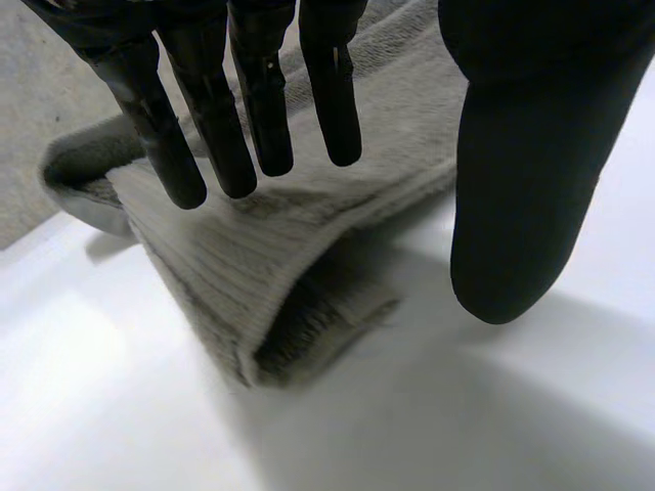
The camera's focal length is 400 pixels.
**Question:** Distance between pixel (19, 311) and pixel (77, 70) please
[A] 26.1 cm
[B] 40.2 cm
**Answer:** [B]

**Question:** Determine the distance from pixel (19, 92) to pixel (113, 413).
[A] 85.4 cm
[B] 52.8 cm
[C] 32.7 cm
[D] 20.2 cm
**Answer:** [B]

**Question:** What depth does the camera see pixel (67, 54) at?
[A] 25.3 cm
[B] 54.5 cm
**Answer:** [B]

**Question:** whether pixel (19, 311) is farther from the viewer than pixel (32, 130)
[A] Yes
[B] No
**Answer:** [B]

